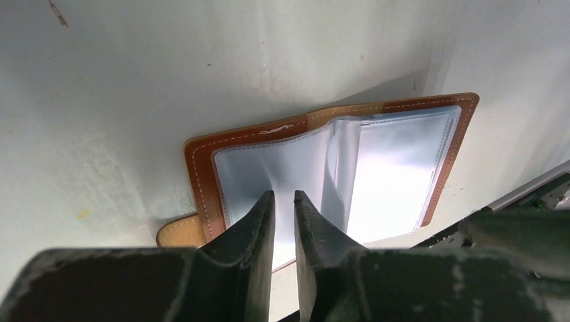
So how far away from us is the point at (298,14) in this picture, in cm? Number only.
11
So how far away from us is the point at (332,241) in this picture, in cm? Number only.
8
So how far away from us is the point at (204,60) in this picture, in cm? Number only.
11
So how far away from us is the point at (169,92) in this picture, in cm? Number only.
11
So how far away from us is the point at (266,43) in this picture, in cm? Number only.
11
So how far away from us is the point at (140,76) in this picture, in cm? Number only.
10
